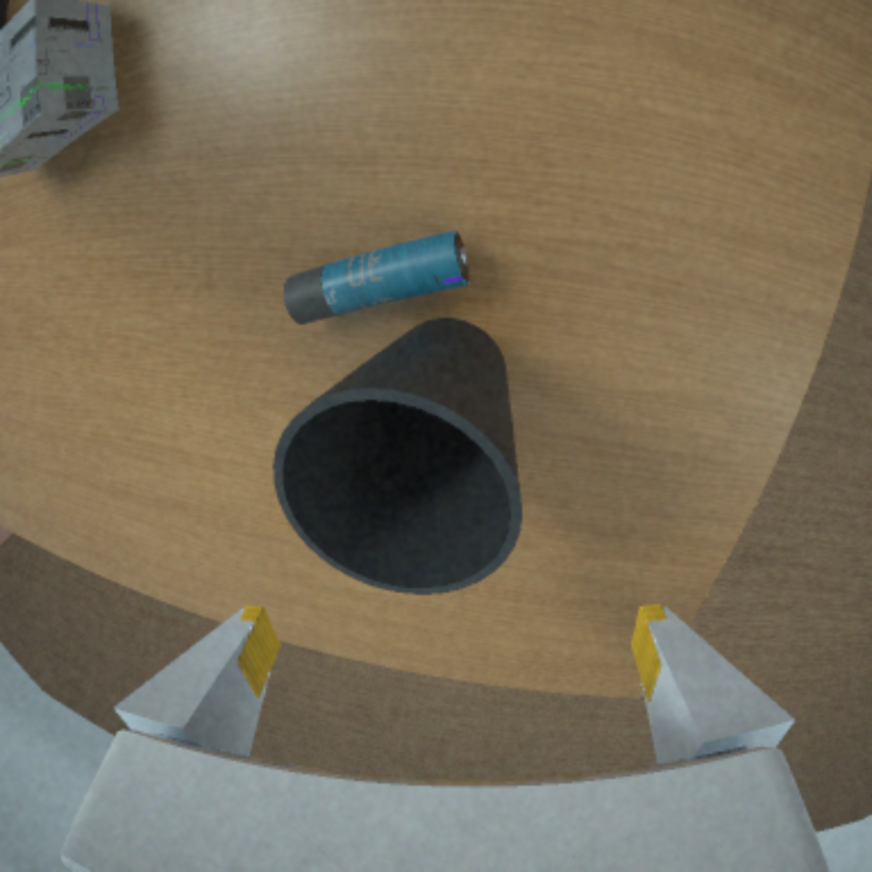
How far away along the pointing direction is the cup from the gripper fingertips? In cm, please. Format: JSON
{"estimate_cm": 7.2}

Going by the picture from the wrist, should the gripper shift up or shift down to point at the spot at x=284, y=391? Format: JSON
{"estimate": "up"}

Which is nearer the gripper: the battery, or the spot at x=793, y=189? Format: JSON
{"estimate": "battery"}

